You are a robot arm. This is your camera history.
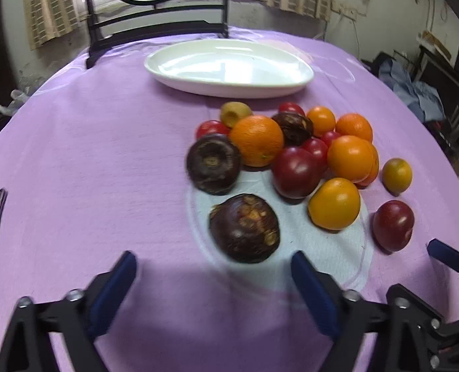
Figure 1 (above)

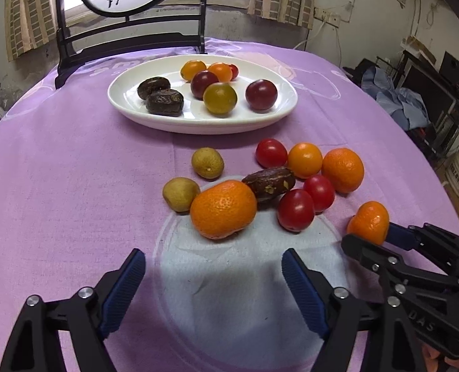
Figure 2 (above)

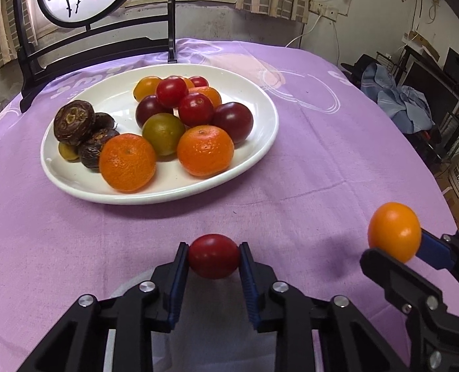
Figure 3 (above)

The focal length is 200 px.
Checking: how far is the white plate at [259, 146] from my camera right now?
16.5 cm.

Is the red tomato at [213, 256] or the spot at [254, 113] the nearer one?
The red tomato at [213, 256].

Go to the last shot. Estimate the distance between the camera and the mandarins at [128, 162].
12.7 cm.

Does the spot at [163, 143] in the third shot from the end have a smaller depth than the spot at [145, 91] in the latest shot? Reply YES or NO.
YES.

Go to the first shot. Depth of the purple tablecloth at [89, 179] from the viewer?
15.3 cm.

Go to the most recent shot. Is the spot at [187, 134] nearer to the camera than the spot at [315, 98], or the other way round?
The spot at [187, 134].

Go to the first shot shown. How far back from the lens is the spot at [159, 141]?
18.5 cm.

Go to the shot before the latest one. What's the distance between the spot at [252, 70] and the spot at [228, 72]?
6.8 cm.

